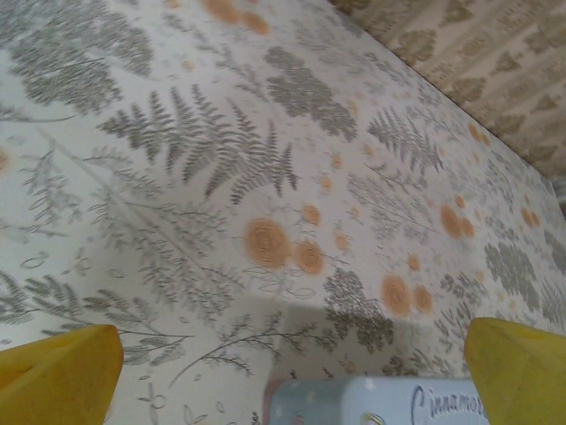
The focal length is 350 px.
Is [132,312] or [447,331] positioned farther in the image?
[447,331]

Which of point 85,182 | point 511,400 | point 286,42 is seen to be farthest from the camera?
point 286,42

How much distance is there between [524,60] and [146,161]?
60.9 centimetres

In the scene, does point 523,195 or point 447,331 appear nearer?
point 447,331

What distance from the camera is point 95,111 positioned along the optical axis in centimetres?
22.2

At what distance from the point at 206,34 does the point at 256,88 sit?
0.063 meters

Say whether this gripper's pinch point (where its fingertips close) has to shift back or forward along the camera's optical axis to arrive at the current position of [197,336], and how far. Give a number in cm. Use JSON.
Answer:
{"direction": "forward", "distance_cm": 11.4}

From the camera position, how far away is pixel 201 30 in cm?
30.7

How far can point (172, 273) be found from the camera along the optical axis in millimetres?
213

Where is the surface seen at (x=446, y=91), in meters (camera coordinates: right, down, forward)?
(0.285, -0.216, 0.608)

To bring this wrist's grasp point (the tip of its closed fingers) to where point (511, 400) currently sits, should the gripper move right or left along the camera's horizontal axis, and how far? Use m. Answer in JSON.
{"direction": "right", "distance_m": 0.049}

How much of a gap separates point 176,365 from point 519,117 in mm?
737

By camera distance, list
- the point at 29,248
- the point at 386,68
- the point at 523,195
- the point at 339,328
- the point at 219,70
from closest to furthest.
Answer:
the point at 29,248
the point at 339,328
the point at 219,70
the point at 386,68
the point at 523,195

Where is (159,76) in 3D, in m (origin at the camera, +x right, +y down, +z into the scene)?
(-0.097, -0.104, 0.262)

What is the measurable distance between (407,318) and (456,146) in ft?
1.123

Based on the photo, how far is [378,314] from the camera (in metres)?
0.306

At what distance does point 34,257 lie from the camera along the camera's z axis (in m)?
0.175

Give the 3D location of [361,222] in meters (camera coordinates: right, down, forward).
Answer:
(0.074, 0.009, 0.338)

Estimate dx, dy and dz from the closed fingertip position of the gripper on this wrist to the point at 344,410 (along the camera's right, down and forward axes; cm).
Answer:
(2.6, 5.8, 6.7)

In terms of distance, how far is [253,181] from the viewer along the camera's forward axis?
27.8cm

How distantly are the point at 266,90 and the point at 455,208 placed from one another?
0.307m

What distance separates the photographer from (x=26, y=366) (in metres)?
0.071

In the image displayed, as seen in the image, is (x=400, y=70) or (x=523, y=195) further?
(x=523, y=195)

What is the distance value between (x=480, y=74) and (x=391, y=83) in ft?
0.656

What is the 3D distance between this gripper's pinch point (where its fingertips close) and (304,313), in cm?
17.2

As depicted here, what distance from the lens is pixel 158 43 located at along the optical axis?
0.273 metres

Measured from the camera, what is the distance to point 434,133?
516mm
